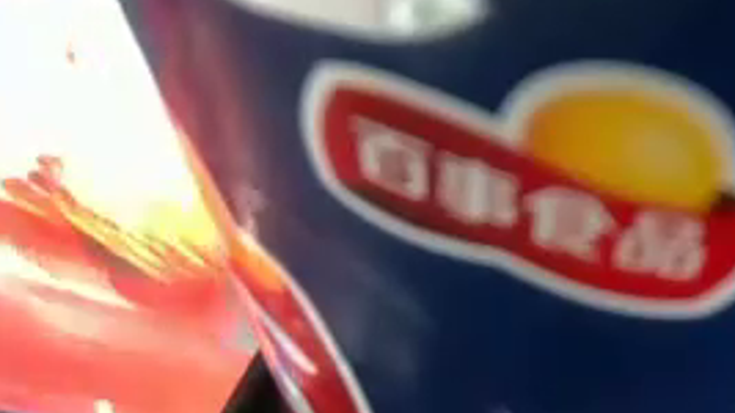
distance camera to the surface at [56, 249] - 32 cm.
depth at the surface at [1, 362] - 34 cm.
camera range to the surface at [56, 86] - 28 cm.
camera depth of the surface at [122, 81] - 28 cm.
